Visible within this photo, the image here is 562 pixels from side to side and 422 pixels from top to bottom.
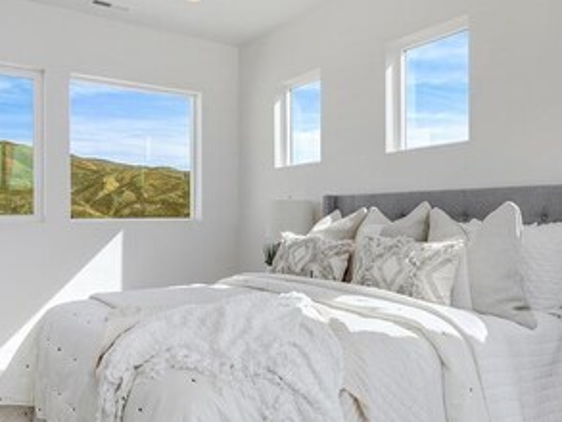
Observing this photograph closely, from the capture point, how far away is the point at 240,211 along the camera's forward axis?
5033mm

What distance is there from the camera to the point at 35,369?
2.28m

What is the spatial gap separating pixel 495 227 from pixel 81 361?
1790 mm

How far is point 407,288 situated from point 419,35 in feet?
5.82

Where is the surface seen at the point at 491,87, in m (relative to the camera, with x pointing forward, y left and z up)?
(3.07, -1.10, 0.66)

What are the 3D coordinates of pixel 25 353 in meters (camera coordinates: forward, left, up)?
(2.34, 1.12, -0.63)

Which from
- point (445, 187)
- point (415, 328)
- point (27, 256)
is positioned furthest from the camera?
point (27, 256)

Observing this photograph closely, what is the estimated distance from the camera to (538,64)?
2.87m

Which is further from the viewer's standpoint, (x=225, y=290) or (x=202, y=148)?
(x=202, y=148)

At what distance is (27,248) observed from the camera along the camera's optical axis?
3.88 m

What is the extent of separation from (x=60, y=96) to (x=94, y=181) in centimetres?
70

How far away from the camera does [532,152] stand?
9.51 ft

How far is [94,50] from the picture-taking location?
4.20m

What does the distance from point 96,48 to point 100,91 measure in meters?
0.33

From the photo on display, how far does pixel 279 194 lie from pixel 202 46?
1478 millimetres

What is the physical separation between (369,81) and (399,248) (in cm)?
156

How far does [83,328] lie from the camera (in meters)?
2.03

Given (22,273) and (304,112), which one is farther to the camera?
(304,112)

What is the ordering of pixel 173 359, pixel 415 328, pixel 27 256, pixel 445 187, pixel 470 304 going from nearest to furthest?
pixel 173 359 < pixel 415 328 < pixel 470 304 < pixel 445 187 < pixel 27 256

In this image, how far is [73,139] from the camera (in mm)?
4204

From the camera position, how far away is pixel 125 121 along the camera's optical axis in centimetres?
452

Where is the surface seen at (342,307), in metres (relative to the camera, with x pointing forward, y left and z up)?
(2.25, -0.23, -0.39)

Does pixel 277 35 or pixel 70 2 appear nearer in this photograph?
pixel 70 2
